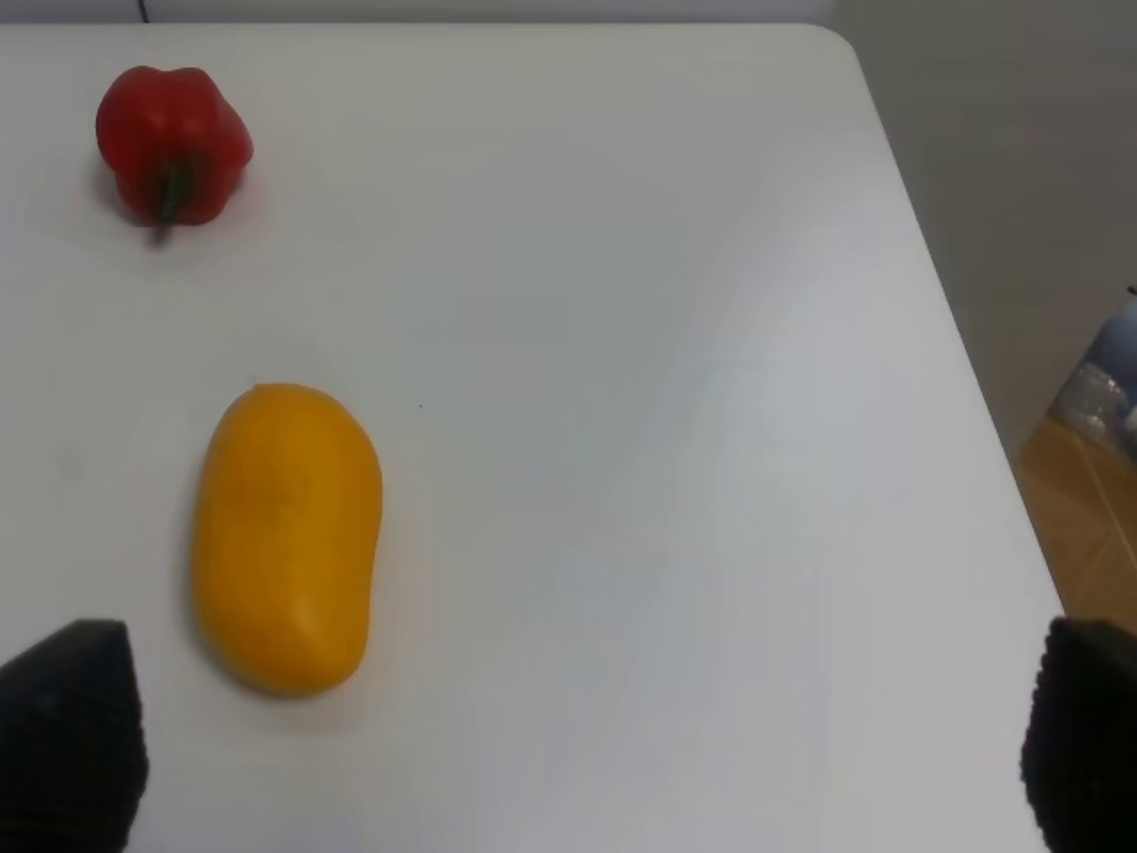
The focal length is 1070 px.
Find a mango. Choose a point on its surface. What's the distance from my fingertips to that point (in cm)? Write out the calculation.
Where the fingertips would meet: pixel (606, 708), depth ≈ 12.0 cm
Mango: pixel (290, 489), depth ≈ 37.4 cm
Ahead = object depth − fingertip depth = 37.4 − 12.0 = 25.4 cm
Right of the fingertips ≈ -10.0 cm
Down from the fingertips ≈ -1.1 cm
Distance = √(ahead² + right² + down²) = √(25.4² + (-10.0)² + (-1.1)²) = 27.3 cm
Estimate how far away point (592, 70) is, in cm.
62.3
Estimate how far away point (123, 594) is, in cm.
40.4
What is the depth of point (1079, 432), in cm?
151.1
